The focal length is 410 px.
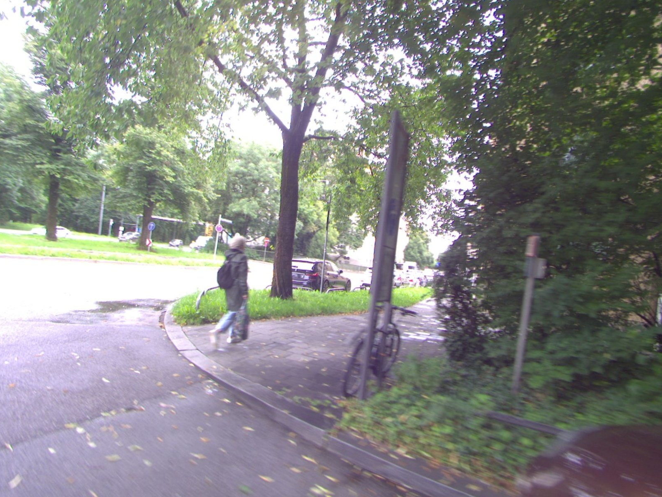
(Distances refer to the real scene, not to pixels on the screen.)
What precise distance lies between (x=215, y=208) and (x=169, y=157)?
21494mm

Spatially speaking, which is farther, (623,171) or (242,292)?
(242,292)

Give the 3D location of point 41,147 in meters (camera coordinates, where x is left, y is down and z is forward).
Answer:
(21.07, -7.08, 28.90)

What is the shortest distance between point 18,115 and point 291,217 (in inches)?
1065

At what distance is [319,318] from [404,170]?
18.2ft

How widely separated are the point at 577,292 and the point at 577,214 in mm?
850

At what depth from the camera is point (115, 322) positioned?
3315cm

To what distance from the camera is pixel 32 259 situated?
1429cm

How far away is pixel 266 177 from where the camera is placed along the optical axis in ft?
149

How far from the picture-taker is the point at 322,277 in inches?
543

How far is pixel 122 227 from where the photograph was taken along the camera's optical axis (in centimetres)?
7758

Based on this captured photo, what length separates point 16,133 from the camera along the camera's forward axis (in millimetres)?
29191

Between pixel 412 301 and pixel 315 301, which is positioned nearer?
pixel 315 301

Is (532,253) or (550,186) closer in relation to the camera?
(532,253)

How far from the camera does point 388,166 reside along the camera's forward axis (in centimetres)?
415

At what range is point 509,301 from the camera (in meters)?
5.77

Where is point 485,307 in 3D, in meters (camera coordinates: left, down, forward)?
(-2.45, 0.90, 6.60)

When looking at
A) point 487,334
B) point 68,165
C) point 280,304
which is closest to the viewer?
point 487,334

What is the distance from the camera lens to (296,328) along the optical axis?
8.12 m

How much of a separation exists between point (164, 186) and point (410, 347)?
27.9 meters

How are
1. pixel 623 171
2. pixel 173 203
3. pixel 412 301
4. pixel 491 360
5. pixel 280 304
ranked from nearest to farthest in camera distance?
pixel 623 171 < pixel 491 360 < pixel 280 304 < pixel 412 301 < pixel 173 203

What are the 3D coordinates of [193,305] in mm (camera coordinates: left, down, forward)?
(2824, 1114, 8181)

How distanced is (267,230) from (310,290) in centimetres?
3635
